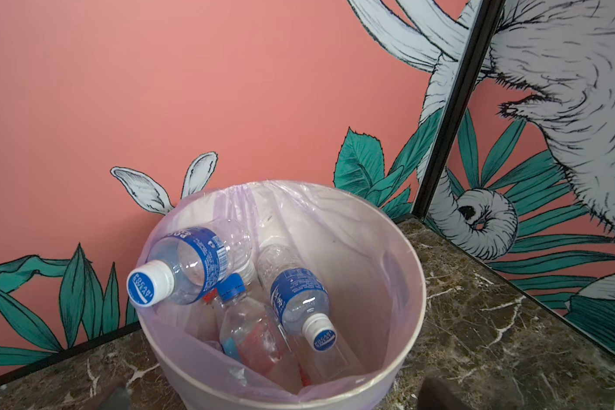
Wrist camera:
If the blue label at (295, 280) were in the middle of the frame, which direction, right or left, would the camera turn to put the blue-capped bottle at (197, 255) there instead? left
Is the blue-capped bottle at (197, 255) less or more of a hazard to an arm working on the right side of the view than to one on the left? less
